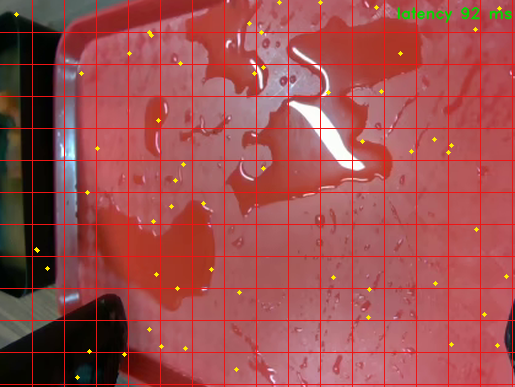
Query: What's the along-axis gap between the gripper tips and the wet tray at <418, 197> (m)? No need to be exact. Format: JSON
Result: {"result_m": 0.10}
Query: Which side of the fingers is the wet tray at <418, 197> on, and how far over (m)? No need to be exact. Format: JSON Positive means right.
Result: {"right_m": 0.05}
